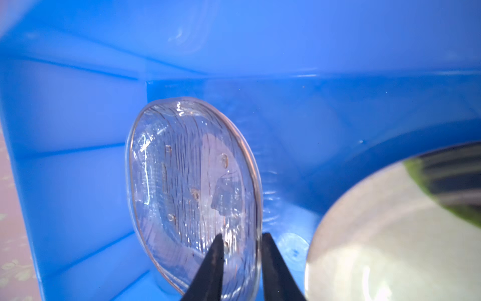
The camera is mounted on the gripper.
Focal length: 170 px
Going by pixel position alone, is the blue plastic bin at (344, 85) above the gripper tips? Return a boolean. true
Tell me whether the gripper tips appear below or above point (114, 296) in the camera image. above
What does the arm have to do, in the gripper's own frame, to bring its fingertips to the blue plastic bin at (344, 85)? right: 2.1 in / up: 3.0 in / forward: 1.1 in
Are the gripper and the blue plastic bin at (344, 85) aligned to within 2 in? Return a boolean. false
